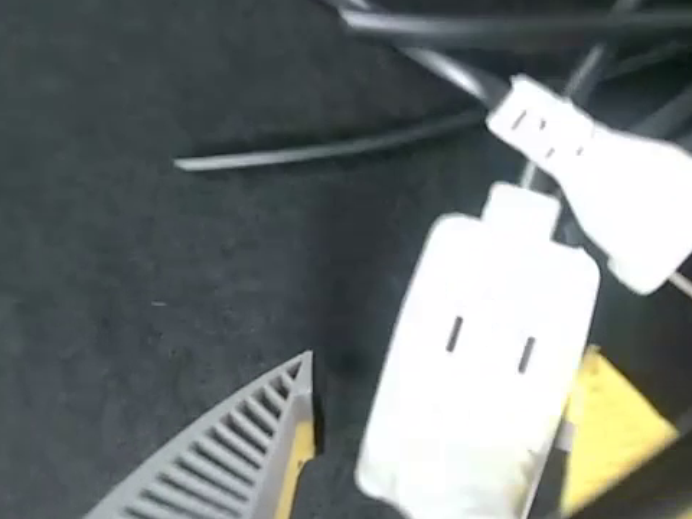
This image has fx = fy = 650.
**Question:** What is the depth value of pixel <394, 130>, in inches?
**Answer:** 4.7 in

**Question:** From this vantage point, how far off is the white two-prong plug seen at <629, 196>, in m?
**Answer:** 0.102 m

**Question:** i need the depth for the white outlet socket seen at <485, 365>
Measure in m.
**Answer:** 0.102 m

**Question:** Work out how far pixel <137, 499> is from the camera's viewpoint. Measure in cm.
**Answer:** 8.8 cm

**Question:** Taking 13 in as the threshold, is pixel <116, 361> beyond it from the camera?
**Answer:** no

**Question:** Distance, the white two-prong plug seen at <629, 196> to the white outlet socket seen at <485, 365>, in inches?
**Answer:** 1.4 in

